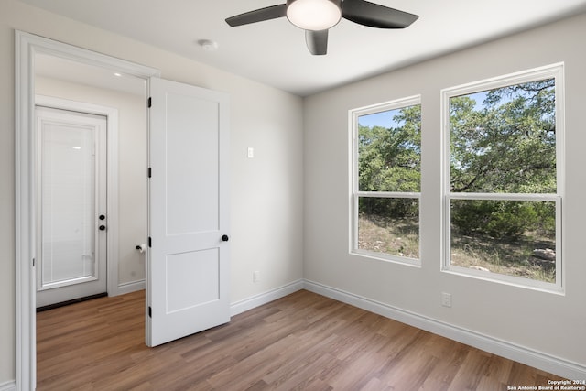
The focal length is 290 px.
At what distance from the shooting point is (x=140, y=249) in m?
3.88

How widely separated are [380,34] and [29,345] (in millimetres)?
3361

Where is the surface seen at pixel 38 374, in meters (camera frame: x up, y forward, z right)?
(-1.31, 2.13, -1.86)

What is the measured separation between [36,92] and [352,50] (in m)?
3.39

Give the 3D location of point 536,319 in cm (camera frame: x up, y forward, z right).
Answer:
(-95, 222, 186)

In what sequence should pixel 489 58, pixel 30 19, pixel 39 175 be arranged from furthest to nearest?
pixel 39 175
pixel 489 58
pixel 30 19

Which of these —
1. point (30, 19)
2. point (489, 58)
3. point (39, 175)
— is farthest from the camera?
point (39, 175)

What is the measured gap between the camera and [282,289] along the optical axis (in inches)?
145

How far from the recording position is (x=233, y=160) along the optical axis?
10.4ft

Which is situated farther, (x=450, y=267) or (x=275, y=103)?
(x=275, y=103)

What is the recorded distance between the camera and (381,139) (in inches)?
129

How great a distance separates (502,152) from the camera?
2467mm

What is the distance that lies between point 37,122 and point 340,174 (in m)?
3.48

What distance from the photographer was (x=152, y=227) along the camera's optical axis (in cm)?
247

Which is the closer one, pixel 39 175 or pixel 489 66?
pixel 489 66

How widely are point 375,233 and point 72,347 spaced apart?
3092 mm

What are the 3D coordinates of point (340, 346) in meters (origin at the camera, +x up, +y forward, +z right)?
(-1.32, 2.53, 0.41)

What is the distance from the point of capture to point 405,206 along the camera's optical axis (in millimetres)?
3084

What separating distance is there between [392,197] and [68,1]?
3145 millimetres

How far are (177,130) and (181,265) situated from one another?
121 cm

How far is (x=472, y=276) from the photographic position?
2.54m

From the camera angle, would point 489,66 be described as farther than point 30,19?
Yes

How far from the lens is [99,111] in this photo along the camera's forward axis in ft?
11.8
